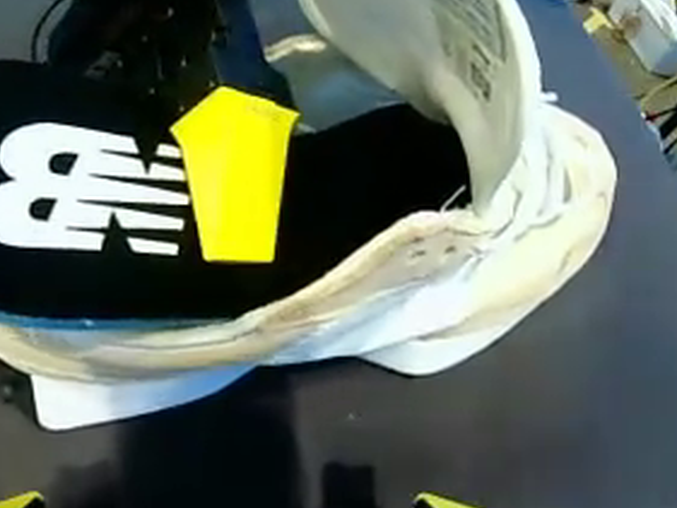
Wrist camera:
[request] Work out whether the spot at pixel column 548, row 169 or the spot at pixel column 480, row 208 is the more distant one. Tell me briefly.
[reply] The farther one is the spot at pixel column 548, row 169.
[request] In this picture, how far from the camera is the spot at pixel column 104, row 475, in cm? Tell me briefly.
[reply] It's about 17 centimeters away.
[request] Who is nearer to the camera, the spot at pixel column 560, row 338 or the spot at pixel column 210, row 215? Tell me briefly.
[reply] It's the spot at pixel column 210, row 215.
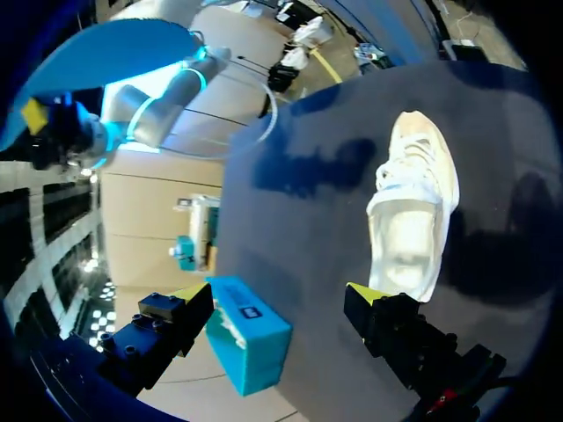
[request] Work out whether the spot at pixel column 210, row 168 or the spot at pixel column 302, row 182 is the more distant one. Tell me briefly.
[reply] The farther one is the spot at pixel column 210, row 168.
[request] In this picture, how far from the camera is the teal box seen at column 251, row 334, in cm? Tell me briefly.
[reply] It's about 38 centimeters away.
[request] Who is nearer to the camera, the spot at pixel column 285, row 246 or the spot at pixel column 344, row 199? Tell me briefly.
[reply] It's the spot at pixel column 344, row 199.
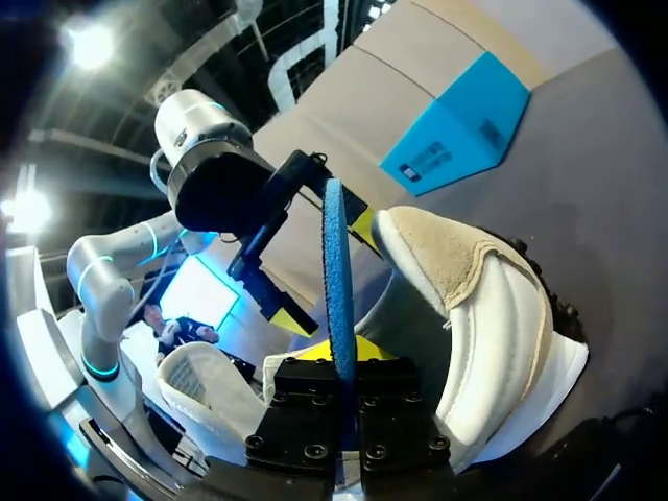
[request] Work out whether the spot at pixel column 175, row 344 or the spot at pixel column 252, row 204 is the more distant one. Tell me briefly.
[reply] The farther one is the spot at pixel column 175, row 344.
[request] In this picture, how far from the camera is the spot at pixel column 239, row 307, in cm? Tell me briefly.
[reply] It's about 181 centimeters away.
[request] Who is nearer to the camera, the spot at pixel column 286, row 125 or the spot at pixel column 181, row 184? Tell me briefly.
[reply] It's the spot at pixel column 181, row 184.
